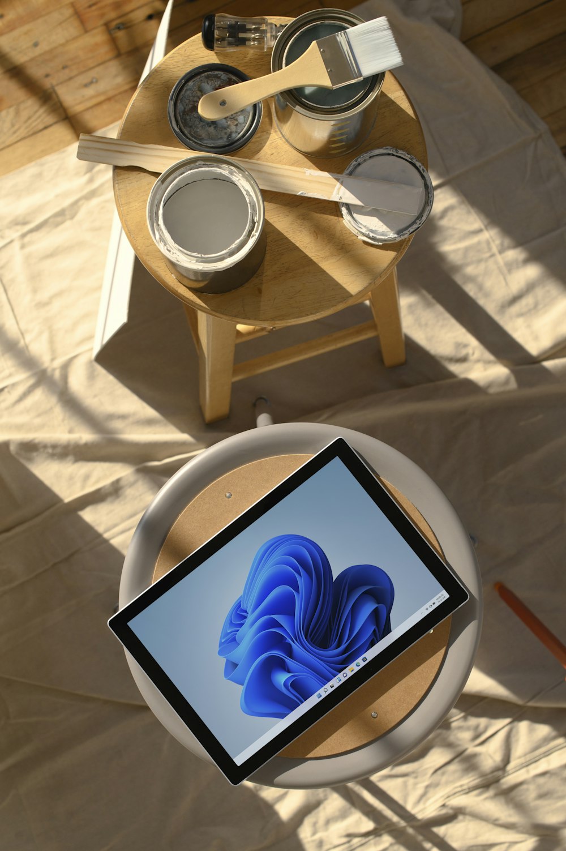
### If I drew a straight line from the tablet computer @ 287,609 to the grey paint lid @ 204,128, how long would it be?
Approximately 44.9 cm.

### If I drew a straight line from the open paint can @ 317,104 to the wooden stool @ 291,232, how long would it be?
Approximately 11.5 cm.

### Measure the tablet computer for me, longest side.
Approximately 27.5 cm.

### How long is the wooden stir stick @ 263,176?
Approximately 31.5 cm.

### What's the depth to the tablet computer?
Approximately 83.2 cm.

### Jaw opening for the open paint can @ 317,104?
Approximately 9.4 cm.

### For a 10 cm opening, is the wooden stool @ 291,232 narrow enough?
No.

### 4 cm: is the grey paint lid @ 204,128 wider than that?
Yes.

